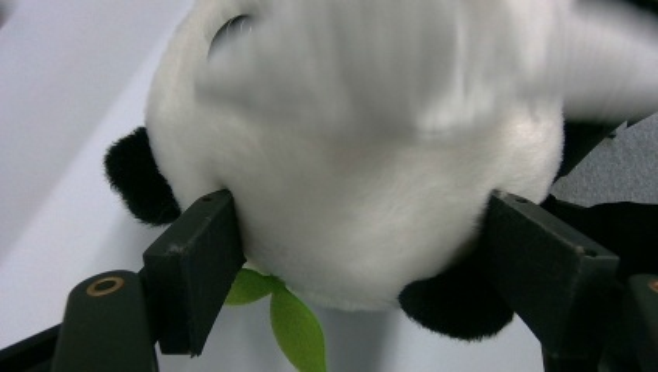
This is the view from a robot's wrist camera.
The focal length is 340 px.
**Question:** Relative to the camera, is the spot at column 283, row 303 nearer than the spot at column 570, row 279? Yes or no?
**Answer:** No.

**Question:** How far into the scene is the spot at column 325, row 61, counting from the camera? Round it. Tell me briefly.
**Answer:** I'd estimate 3 inches.

**Question:** the depth at the spot at column 238, row 138? Round it. Tell me briefly.
**Answer:** It's about 4 inches away.

